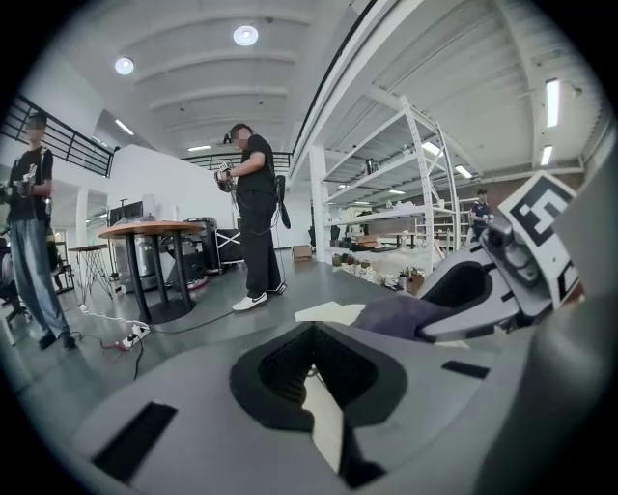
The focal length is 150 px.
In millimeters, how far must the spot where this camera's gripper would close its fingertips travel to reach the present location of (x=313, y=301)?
1208

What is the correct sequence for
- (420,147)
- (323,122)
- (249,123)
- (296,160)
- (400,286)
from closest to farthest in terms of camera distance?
(420,147) → (400,286) → (323,122) → (296,160) → (249,123)

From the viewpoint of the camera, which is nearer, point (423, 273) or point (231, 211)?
point (423, 273)

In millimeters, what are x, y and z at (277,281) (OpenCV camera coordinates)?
(-336, 332, 1427)

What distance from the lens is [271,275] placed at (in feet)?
4.59

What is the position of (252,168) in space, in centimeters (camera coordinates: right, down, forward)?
(-47.8, -65.7, 105.8)

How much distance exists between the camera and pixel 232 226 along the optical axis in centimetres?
306.6

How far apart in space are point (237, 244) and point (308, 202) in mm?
4408

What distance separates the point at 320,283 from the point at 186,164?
4.02 m

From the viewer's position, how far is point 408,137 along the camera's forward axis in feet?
3.83

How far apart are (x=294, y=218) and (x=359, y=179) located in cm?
383.7

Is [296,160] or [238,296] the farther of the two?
[296,160]

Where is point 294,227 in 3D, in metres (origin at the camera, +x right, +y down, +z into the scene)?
(-0.713, -0.893, 6.065)

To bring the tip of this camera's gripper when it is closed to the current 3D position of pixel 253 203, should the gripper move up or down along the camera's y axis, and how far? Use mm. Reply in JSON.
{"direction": "up", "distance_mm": 422}

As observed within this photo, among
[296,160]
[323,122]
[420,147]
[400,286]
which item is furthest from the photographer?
[296,160]

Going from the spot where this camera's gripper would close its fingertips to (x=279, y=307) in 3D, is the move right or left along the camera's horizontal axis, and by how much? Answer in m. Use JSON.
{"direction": "left", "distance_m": 0.270}

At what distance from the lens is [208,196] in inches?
111.27

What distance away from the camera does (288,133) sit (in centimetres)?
531.5

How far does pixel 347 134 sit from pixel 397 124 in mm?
1931

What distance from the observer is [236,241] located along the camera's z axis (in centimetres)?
235.7

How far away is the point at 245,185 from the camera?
3.603 ft

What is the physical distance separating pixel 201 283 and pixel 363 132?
3912 millimetres

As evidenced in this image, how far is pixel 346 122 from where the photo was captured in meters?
2.13

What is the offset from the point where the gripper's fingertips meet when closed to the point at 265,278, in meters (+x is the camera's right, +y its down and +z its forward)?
(-0.403, 0.206, 1.098)

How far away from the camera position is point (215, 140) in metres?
5.36

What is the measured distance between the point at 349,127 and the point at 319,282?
2874 mm

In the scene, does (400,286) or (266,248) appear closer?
(266,248)
